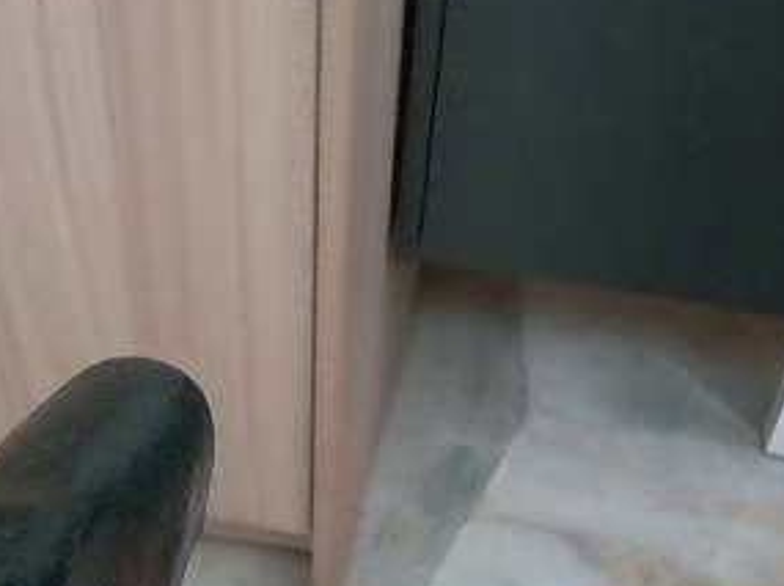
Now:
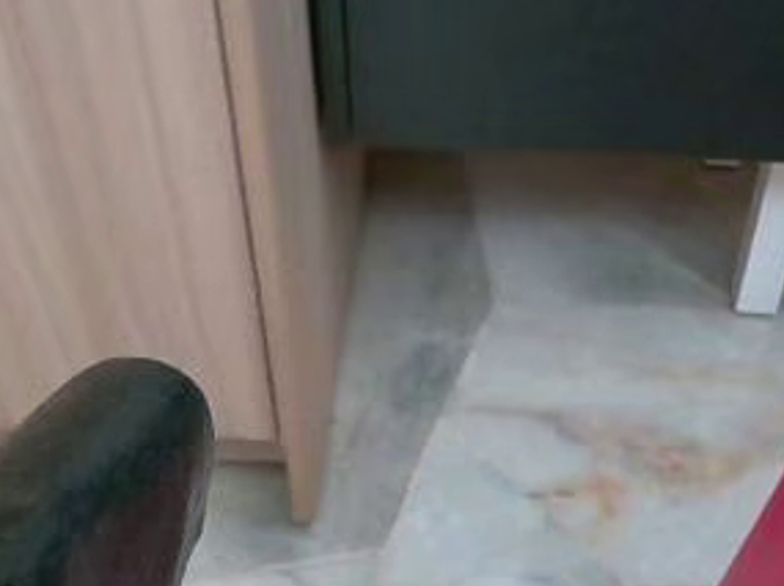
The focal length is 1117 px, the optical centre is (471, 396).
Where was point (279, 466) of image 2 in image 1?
[304, 554]
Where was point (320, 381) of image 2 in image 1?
[355, 477]
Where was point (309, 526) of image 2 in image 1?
out of view
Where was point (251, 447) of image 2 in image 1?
[280, 534]
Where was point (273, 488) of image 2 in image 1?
[295, 576]
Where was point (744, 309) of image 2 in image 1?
[773, 451]
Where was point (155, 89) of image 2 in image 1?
[245, 202]
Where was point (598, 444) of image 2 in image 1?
[617, 570]
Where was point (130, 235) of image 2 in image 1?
[199, 328]
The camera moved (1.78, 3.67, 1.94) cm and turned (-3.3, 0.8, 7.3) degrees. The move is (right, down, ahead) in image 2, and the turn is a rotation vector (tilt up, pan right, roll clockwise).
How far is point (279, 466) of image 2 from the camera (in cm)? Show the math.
Match in image 1: (304, 554)
Lens distortion: small
With the camera's turn undone = (304, 554) rotated by (3.3, -0.8, -7.3) degrees = (307, 510)
Shift in y = 510 - 466 = 44 px
Pixels from centre = 510 - 396 = 114 px
Depth = (focal length × move down - pixels from centre × move ahead) / shift = (1117 × 3.67 - 114 × 1.94) / 44 = (4099.39 - 221.16) / 44 = 3878.23 / 44 = 88.1 cm
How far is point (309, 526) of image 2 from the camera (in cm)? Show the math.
Match in image 1: out of view, so can't triangulate
Depth ≈ 83.6 cm
